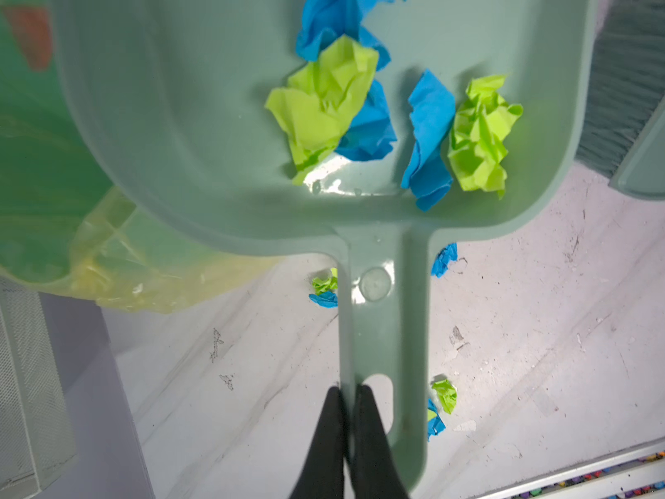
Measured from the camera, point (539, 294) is 0.35 m away.
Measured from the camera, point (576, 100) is 0.08 m away.
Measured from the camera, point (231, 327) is 0.44 m away.
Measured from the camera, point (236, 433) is 0.43 m away.
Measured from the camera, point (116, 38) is 0.07 m away.
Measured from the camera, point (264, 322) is 0.43 m away.
